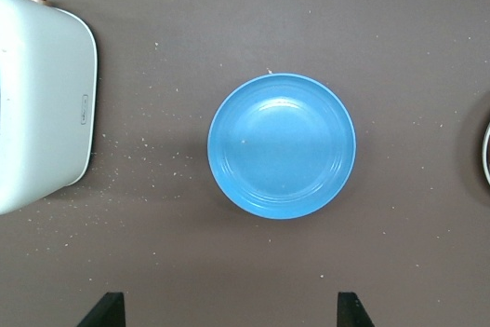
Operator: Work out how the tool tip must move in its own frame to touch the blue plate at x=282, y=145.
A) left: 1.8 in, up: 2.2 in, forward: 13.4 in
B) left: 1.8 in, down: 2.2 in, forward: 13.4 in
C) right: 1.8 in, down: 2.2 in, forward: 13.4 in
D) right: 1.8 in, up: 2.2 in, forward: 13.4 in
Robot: D
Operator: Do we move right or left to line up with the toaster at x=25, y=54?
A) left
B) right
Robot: A
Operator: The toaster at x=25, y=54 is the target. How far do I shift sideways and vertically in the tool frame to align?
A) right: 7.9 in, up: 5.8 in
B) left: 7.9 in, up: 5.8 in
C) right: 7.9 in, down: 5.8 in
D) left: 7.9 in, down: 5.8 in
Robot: B
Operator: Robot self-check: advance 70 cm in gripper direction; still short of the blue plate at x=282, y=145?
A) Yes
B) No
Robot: B
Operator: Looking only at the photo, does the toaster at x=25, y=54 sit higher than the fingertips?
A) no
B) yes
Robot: B
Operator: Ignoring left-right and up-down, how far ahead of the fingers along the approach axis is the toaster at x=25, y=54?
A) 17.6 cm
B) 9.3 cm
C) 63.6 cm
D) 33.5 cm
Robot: A
